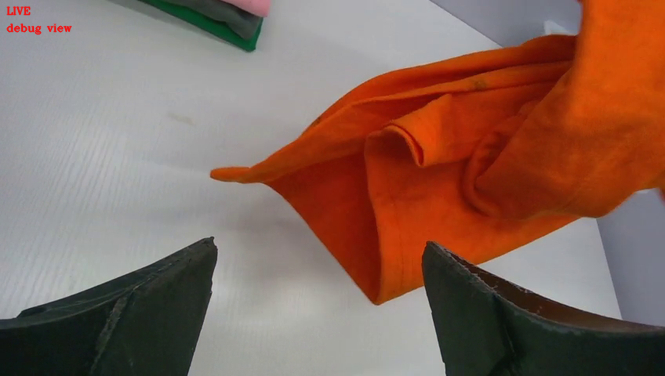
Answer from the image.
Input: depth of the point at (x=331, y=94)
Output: The distance from the camera to the point at (x=331, y=94) is 45.2 centimetres.
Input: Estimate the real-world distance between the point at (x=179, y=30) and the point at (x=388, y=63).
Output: Measured in 3D, the distance from the point at (x=179, y=30) to the point at (x=388, y=63) is 30.5 centimetres.
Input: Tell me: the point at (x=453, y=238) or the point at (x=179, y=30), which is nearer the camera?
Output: Checking the point at (x=453, y=238) against the point at (x=179, y=30), the one with less depth is the point at (x=453, y=238).
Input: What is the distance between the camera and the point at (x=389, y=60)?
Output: Relative to the camera, the point at (x=389, y=60) sits at a depth of 53.7 centimetres.
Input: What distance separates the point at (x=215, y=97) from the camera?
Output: The distance between the camera and the point at (x=215, y=97) comes out to 36.5 centimetres.
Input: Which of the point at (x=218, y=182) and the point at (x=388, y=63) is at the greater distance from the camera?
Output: Given the point at (x=218, y=182) and the point at (x=388, y=63), the farther one from the lens is the point at (x=388, y=63).
